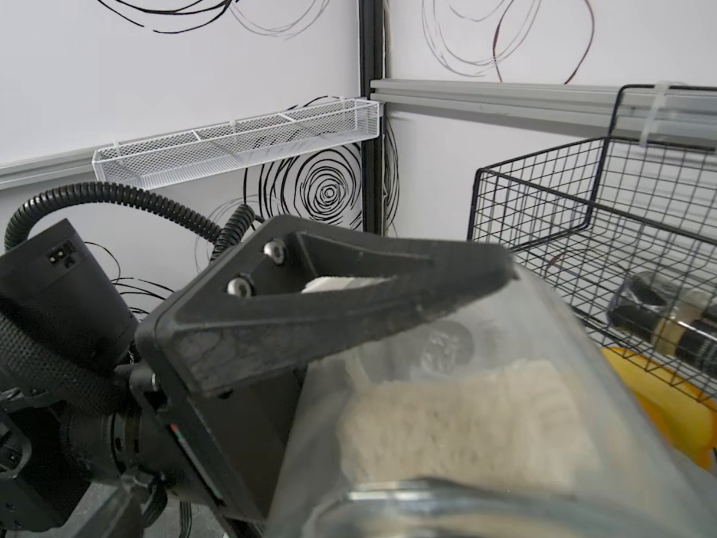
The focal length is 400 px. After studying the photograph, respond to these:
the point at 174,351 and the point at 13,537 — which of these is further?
the point at 13,537

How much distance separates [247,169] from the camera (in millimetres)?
691

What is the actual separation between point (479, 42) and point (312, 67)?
0.267 m

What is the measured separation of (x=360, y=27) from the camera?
0.696m

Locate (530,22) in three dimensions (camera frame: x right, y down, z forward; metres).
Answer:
(0.184, -0.257, 0.499)

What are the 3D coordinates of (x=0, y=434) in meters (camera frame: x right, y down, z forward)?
(-0.173, 0.076, 0.159)

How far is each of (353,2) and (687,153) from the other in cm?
51.7

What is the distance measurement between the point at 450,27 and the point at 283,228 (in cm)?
57.7

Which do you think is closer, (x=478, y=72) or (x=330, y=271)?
(x=330, y=271)

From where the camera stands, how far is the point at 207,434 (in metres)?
0.102

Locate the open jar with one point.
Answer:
(608,390)

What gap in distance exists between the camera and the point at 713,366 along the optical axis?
0.269 meters

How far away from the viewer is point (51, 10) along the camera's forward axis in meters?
0.465

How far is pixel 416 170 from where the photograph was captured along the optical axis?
0.739 metres

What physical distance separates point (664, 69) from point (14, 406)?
531 mm

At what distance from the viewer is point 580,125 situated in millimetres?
450

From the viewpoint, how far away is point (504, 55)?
0.536 m

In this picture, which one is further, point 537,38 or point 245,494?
point 537,38
